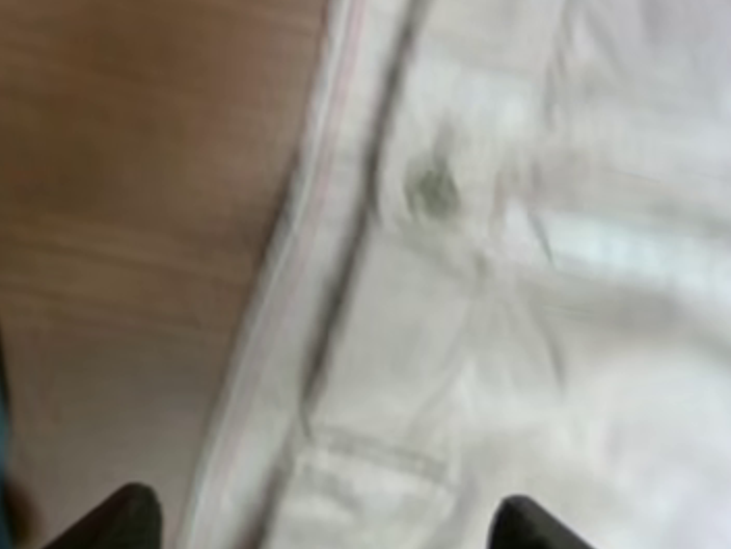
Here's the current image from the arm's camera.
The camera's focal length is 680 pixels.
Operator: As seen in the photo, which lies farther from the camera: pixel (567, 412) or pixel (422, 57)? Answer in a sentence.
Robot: Pixel (567, 412) is farther.
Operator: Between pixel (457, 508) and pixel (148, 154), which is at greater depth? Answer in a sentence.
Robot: I think pixel (457, 508).
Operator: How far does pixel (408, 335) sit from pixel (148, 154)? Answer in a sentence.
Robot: I get 10.1 cm.
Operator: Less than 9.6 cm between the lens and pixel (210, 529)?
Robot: no
